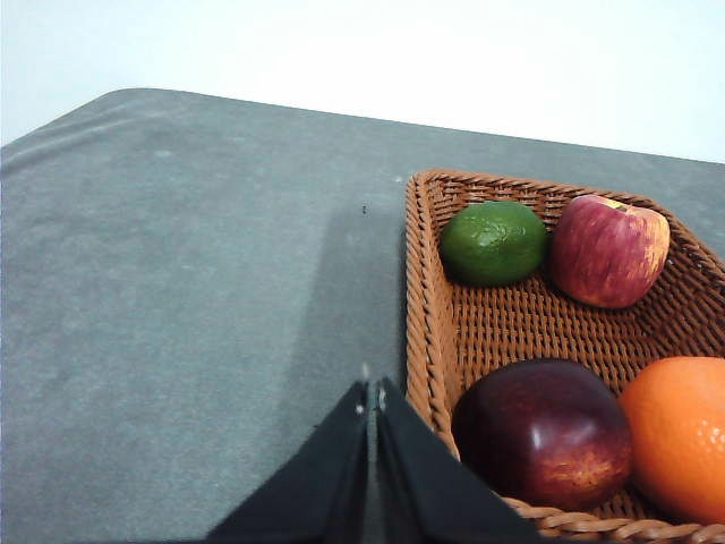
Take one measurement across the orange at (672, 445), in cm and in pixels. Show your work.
Real size ~ 6.5 cm
Edges: (672, 357), (672, 511)
Size in the image = 511 - 357 = 154 px
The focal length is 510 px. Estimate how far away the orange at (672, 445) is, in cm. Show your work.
Distance from the camera = focal length * real size / size in the image = 510 * 6.5 / 154 = 21.5 cm
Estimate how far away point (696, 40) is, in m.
0.642
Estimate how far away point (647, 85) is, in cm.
67.6
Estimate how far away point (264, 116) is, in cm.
67.7
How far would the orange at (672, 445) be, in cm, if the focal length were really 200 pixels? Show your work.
Distance from the camera = focal length * real size / size in the image = 200 * 6.5 / 154 = 8.4 cm
